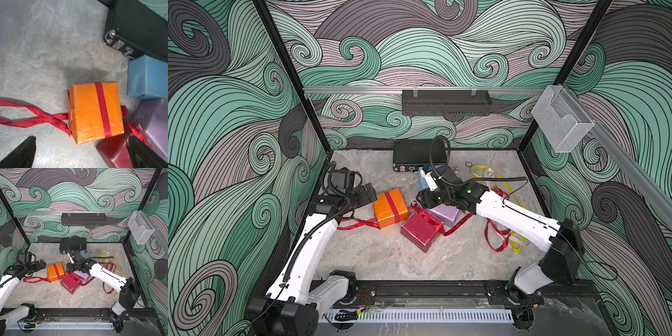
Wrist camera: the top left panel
- Is the light blue box near (150, 77) at a distance of less than 190 millimetres from the tips of the gripper fingers?
- no
